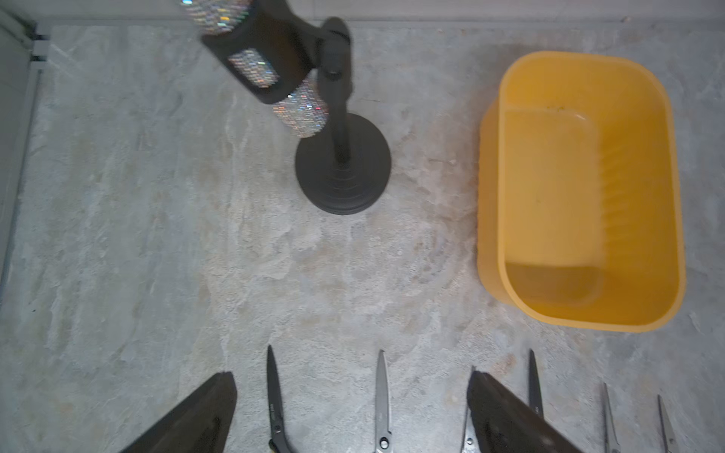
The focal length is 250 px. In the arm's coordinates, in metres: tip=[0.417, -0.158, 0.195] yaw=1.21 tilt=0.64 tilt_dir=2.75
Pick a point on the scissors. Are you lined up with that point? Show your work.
Scissors: at (608, 439)
Where the gripper would land if lowered straight down: (351, 312)
Error right in the picture ≈ 0.260 m
Error up in the picture ≈ -0.117 m
Picture right, in the arm's axes = (cos(yaw), sin(yaw)) = (cos(1.21), sin(1.21)) = (0.353, 0.936)
Picture up, in the arm's axes = (-sin(yaw), cos(yaw)) = (-0.936, 0.353)
Move = error right × picture right + error up × picture up = 0.260 × (0.353, 0.936) + (-0.117) × (-0.936, 0.353) = (0.201, 0.202) m
Target = tip + move = (0.417, -0.158) + (0.201, 0.202) = (0.618, 0.044) m
Distance to move = √(0.201² + 0.202²) = 0.285 m
Lined up (within 0.02 m)? 0.285 ≥ 0.02, so no
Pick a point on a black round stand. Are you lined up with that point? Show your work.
Black round stand: at (343, 186)
Where the gripper would land if lowered straight down: (351, 312)
Error right in the picture ≈ -0.009 m
Error up in the picture ≈ 0.125 m
Picture right, in the arm's axes = (cos(yaw), sin(yaw)) = (cos(1.21), sin(1.21)) = (0.353, 0.936)
Picture up, in the arm's axes = (-sin(yaw), cos(yaw)) = (-0.936, 0.353)
Move = error right × picture right + error up × picture up = -0.009 × (0.353, 0.936) + 0.125 × (-0.936, 0.353) = (-0.120, 0.036) m
Target = tip + move = (0.417, -0.158) + (-0.120, 0.036) = (0.297, -0.122) m
Distance to move = √((-0.120)² + 0.036²) = 0.125 m
Lined up (within 0.02 m)? 0.125 ≥ 0.02, so no
